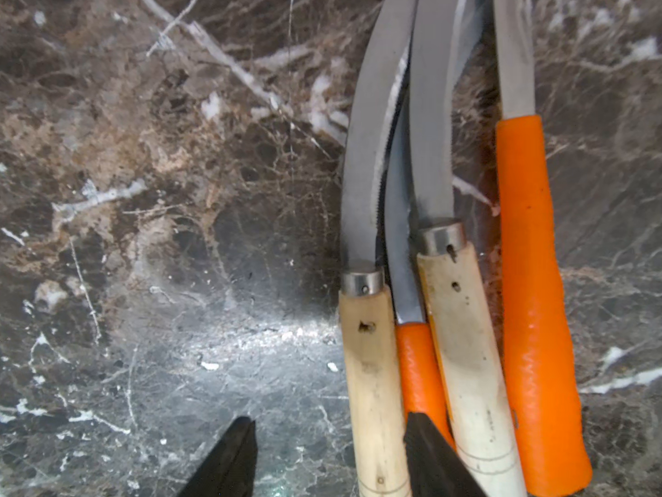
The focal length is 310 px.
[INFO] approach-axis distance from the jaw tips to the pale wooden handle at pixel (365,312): 32 mm
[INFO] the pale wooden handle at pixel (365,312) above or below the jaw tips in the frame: above
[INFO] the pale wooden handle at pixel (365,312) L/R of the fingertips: right
